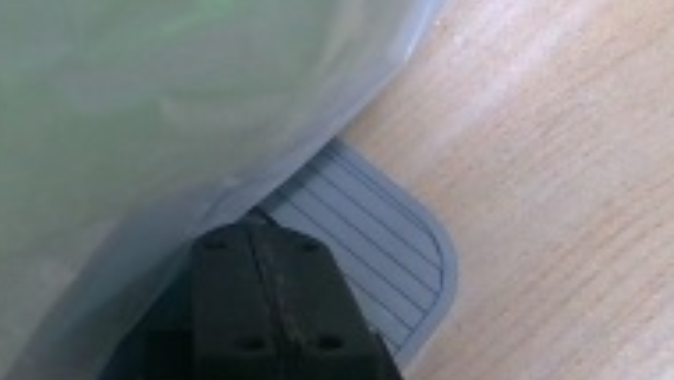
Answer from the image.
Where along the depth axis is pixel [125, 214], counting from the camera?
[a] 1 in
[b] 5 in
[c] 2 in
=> [b] 5 in
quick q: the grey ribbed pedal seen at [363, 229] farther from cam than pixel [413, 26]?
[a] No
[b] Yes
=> [a] No
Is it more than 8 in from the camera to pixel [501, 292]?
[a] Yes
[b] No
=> [b] No
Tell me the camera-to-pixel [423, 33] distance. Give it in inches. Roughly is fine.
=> 6 in
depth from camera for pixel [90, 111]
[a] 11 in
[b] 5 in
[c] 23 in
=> [b] 5 in
